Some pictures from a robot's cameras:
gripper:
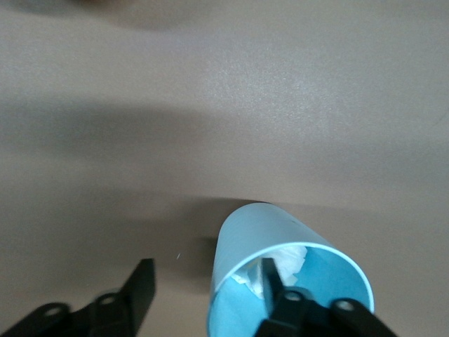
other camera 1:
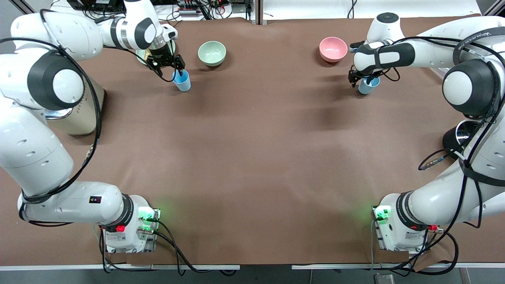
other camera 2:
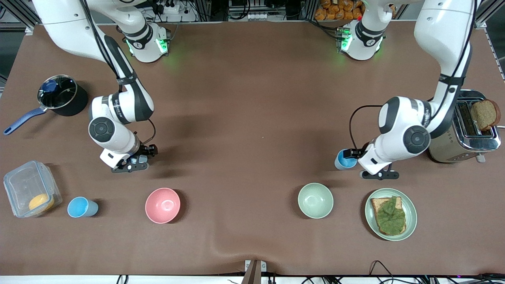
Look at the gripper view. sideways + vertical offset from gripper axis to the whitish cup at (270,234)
You'd go 31 millimetres to the right and 33 millimetres up.
